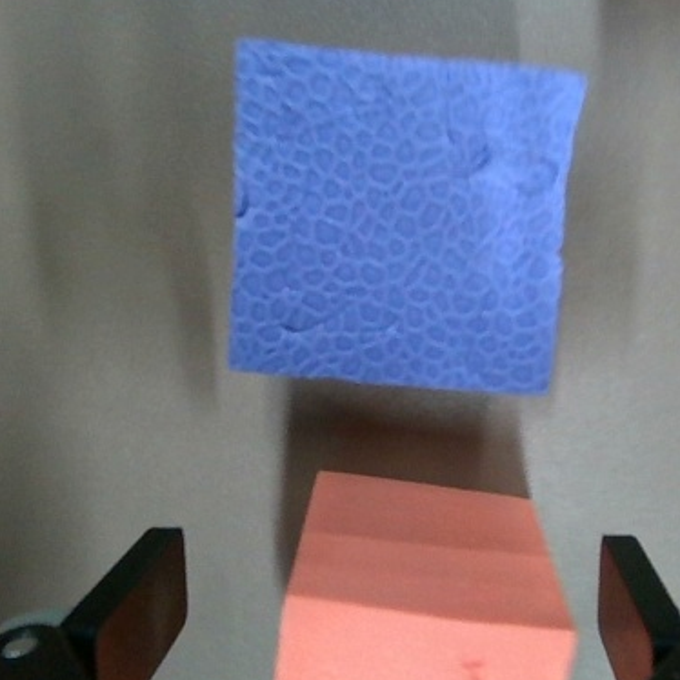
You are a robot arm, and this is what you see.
how much to nudge the hand left or right for the purple block
Answer: Right by 0.3 cm
